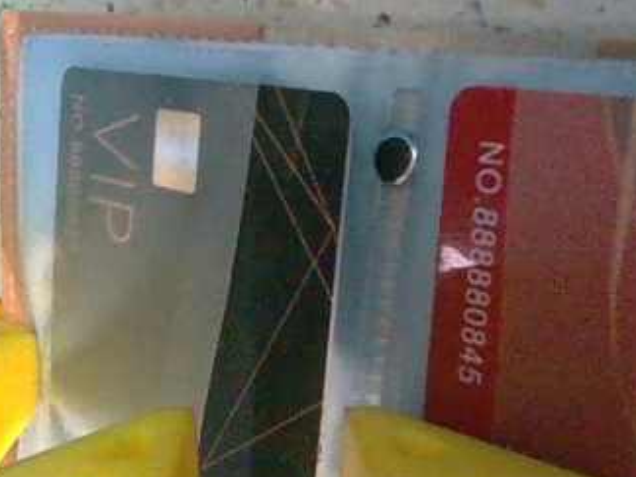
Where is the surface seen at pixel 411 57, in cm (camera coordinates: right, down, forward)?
(1.1, -2.1, 8.8)

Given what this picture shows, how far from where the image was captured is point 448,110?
85 millimetres

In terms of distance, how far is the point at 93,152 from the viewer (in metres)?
0.113

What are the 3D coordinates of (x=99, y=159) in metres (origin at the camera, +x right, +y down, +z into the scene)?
(-0.033, -0.012, 0.113)

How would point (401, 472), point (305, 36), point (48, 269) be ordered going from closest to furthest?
point (401, 472), point (305, 36), point (48, 269)

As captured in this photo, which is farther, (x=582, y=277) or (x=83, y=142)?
(x=83, y=142)

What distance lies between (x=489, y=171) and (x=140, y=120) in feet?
0.165

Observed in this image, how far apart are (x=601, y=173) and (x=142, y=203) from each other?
61 millimetres

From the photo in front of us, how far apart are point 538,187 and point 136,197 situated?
56mm

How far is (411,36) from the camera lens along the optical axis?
9.6 centimetres

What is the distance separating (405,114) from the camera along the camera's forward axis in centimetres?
8.8

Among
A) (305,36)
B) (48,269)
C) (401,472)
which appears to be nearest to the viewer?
(401,472)

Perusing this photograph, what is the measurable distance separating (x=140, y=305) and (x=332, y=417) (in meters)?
0.034

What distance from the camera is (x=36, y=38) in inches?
4.70

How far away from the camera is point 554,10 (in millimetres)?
86

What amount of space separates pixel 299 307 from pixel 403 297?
0.013 meters

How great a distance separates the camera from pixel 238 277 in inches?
3.93

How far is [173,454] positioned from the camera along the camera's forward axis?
78 millimetres

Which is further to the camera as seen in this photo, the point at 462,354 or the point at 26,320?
the point at 26,320

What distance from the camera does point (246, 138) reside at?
0.097 m

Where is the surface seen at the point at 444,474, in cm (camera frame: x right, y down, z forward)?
(1.2, 2.2, 7.5)
